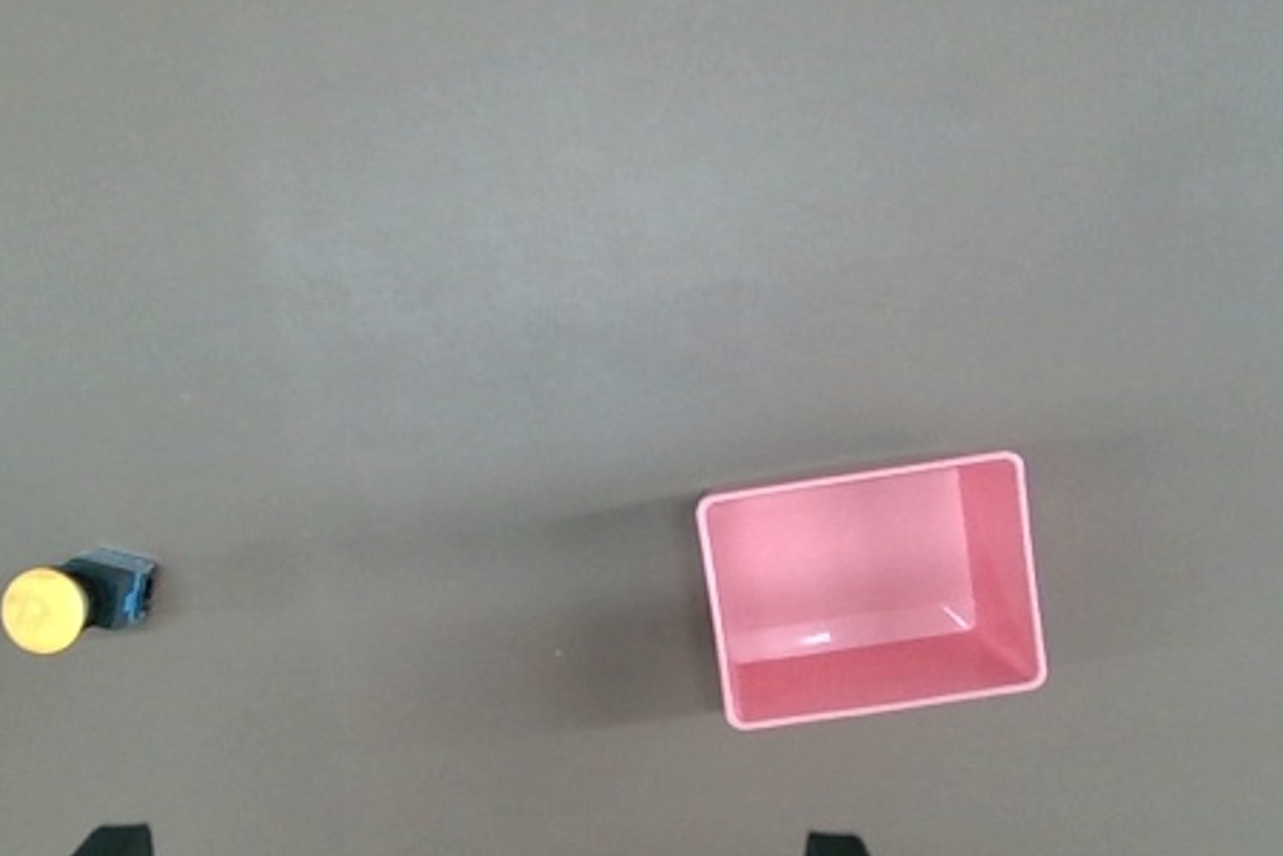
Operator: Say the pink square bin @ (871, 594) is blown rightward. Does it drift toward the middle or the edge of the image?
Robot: the edge
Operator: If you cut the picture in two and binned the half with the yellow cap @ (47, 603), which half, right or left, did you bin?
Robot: left
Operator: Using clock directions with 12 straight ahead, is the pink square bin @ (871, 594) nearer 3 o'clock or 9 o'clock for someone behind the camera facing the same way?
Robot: 3 o'clock
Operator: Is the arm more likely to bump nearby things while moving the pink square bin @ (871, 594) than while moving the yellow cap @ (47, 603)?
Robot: yes
